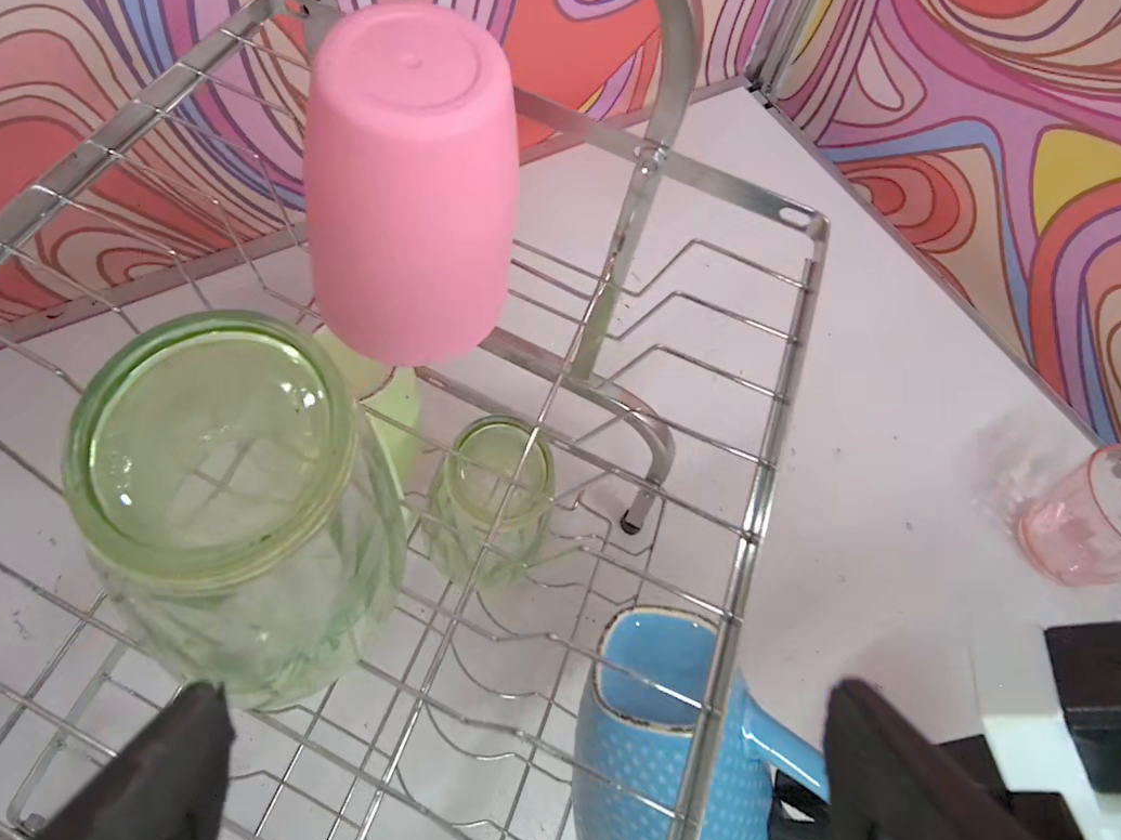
<question>Which direction, as seen by the camera, would carry the blue mug toward the pink tumbler rather than away from it: left or right?</question>
<answer>Left</answer>
<question>If a printer prints this photo starting from its top edge, which of the pink tumbler or the blue mug gets printed first?</question>
<answer>The pink tumbler</answer>
<question>If the picture were gradually cropped from its right side, which of the pink tumbler or the blue mug would survive longer?</question>
<answer>The pink tumbler</answer>
